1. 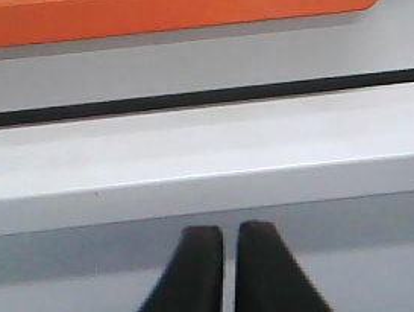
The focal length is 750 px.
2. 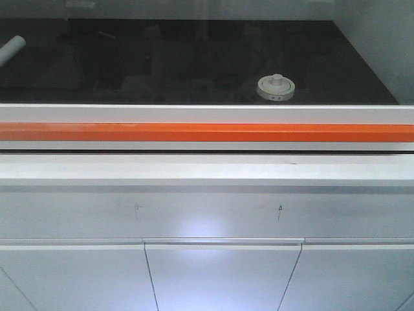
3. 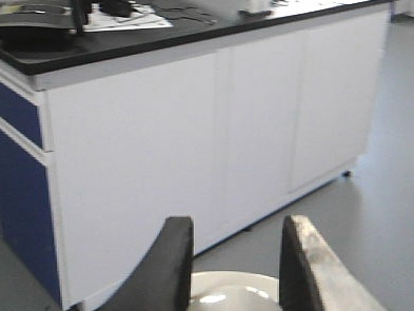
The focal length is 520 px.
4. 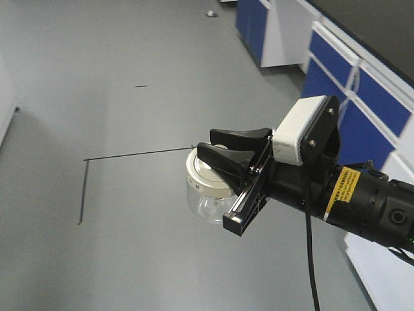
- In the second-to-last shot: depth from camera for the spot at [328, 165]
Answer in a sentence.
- That's 205.8 centimeters.
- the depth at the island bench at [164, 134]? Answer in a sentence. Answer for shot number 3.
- The camera is 138.5 centimeters from the island bench at [164, 134].
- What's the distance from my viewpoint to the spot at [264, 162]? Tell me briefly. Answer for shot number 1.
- Roughly 35.6 centimeters from the viewpoint.
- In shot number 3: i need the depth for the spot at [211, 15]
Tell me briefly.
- Estimated at 146.5 centimeters.
